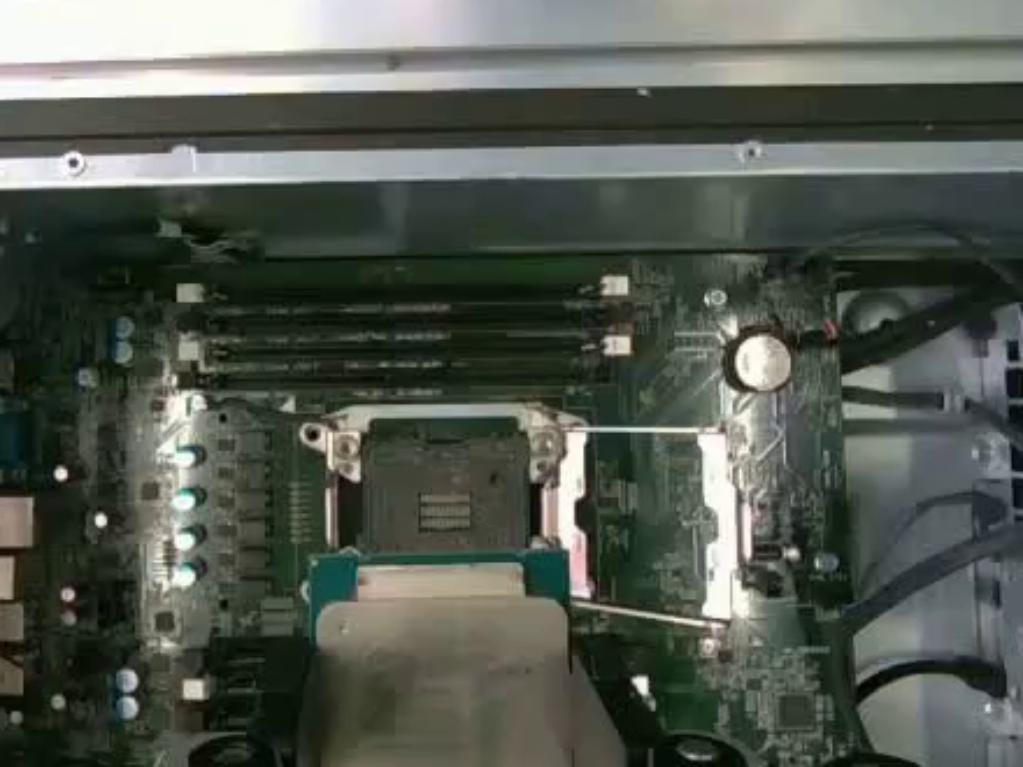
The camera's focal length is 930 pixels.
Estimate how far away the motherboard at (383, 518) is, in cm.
32.4
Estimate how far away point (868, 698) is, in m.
0.333
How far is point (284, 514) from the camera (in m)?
0.329
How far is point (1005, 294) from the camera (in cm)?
32.9
